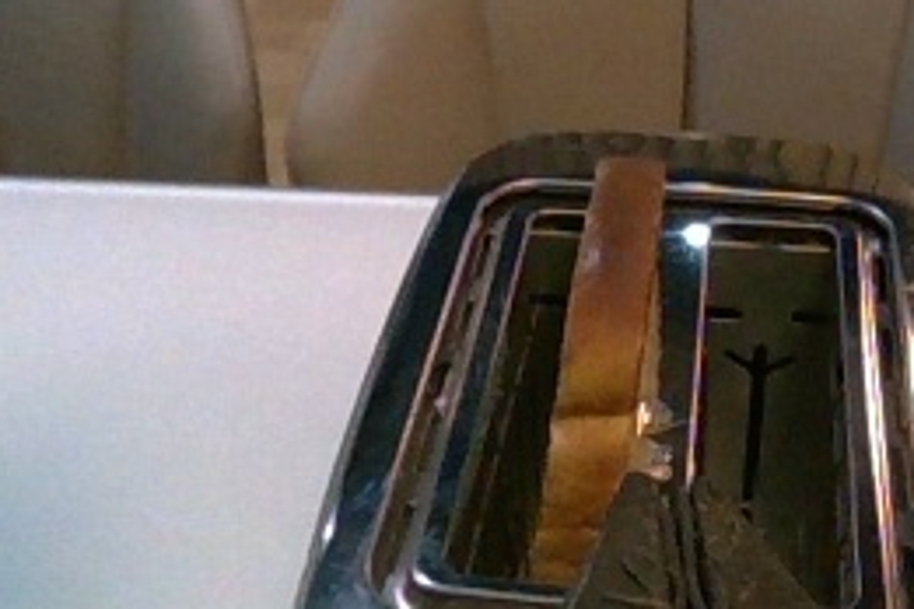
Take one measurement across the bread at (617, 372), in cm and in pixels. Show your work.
Actual span ≈ 2.2 cm
Opposite edges: (560, 364), (654, 378)
Apparent span = √((654 - 560)² + (378 - 364)²) = 95 px
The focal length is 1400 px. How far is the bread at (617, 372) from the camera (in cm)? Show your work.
Depth = focal length × actual span / apparent span = 1400 × 2.2 / 95 = 32.4 cm
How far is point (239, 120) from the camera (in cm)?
88.3
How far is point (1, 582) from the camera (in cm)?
54.9
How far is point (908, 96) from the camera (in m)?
0.892
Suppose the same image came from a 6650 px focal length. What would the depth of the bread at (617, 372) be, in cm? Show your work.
Depth = focal length × actual span / apparent span = 6650 × 2.2 / 95 = 154.0 cm
